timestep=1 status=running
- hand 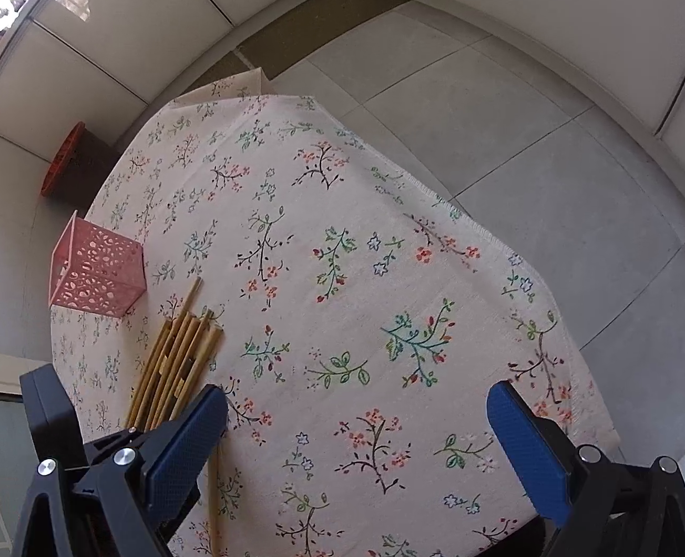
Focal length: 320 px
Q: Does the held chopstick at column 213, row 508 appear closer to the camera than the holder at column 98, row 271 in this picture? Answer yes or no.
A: yes
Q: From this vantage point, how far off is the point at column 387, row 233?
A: 21.3 centimeters.
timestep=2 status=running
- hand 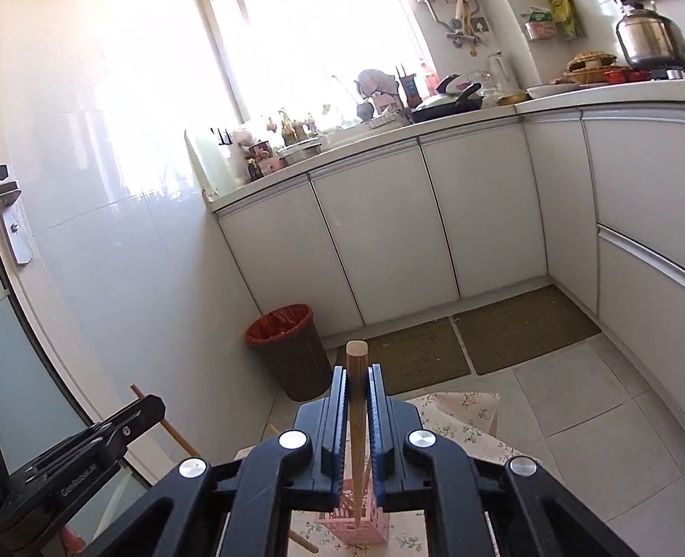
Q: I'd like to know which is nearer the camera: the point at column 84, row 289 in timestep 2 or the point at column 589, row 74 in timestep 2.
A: The nearer one is the point at column 84, row 289 in timestep 2.
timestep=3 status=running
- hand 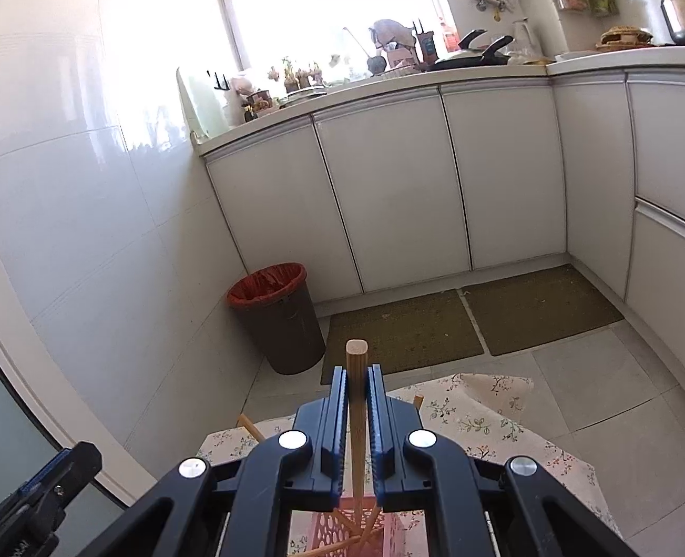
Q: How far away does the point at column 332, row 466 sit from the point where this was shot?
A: Roughly 6.9 centimeters from the viewpoint.
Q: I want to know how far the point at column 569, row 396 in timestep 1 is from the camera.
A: I'd estimate 14.5 centimeters.
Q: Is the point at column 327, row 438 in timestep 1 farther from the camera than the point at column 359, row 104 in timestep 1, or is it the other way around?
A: I'd go with the point at column 359, row 104 in timestep 1.
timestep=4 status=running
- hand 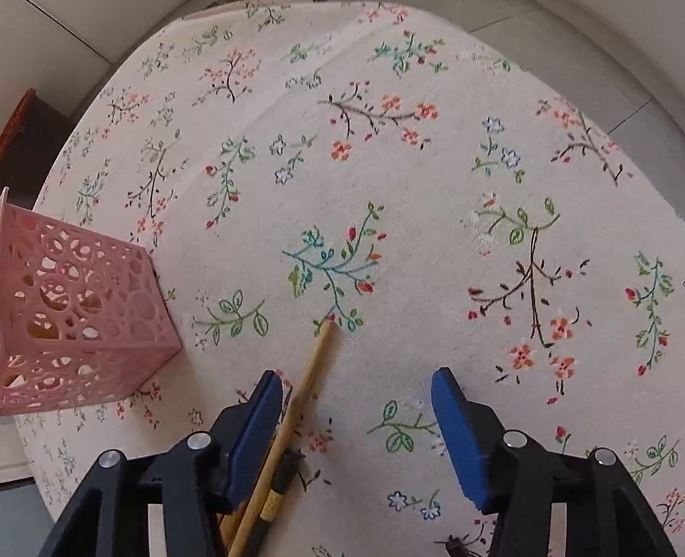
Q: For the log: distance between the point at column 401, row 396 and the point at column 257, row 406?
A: Just about 5.7 centimeters.
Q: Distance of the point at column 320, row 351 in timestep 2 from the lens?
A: Somewhere near 114.6 centimeters.
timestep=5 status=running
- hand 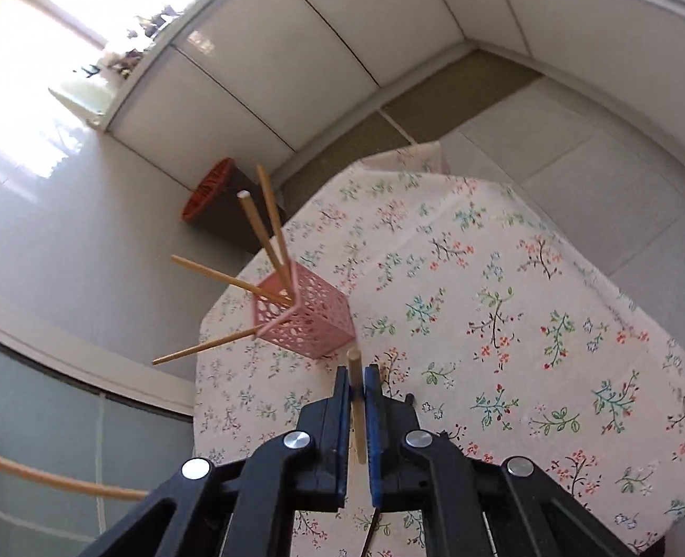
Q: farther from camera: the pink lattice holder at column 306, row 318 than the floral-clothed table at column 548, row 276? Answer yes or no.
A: yes
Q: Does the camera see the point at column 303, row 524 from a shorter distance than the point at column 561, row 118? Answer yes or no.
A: yes
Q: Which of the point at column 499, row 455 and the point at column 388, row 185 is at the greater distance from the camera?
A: The point at column 388, row 185 is the farther one.
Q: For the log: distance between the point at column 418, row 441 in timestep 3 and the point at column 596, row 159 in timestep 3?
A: Looks like 100.6 centimeters.
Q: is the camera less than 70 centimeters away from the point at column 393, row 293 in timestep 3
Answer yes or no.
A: no
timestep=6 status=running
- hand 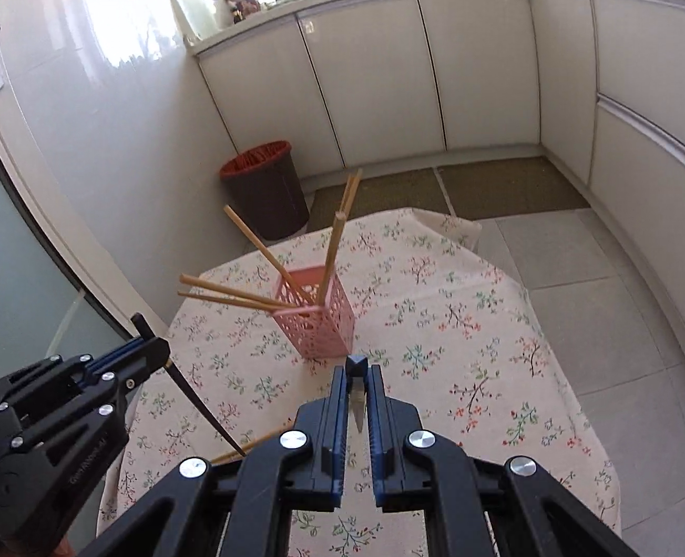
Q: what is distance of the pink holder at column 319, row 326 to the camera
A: 37.1 centimeters.
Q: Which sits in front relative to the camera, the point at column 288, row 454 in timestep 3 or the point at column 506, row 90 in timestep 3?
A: It looks like the point at column 288, row 454 in timestep 3 is nearer.
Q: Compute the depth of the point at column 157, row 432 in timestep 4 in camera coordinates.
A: That's 14.7 centimeters.
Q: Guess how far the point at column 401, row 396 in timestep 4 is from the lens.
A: Somewhere near 11.8 centimeters.
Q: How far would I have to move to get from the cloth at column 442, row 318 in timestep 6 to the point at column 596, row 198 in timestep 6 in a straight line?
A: About 78.1 centimeters.
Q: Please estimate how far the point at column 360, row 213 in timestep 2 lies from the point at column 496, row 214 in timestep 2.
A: Looks like 50.4 centimeters.
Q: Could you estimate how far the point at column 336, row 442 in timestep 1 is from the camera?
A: Approximately 19.1 centimeters.
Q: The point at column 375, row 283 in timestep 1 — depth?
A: That's 20.9 centimeters.
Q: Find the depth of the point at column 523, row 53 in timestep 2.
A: Close to 104.6 centimeters.
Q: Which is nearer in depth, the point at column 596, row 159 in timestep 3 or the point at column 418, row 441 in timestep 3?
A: The nearer one is the point at column 418, row 441 in timestep 3.
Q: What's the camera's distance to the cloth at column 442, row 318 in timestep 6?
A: Roughly 40.6 centimeters.
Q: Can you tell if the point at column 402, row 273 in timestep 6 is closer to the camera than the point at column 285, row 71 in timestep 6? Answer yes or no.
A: yes
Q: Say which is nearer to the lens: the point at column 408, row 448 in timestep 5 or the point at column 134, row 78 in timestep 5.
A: The nearer one is the point at column 408, row 448 in timestep 5.
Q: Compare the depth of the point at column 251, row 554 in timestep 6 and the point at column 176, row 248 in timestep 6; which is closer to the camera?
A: The closer one is the point at column 251, row 554 in timestep 6.
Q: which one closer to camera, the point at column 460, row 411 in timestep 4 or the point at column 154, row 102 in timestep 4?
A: That would be the point at column 460, row 411 in timestep 4.
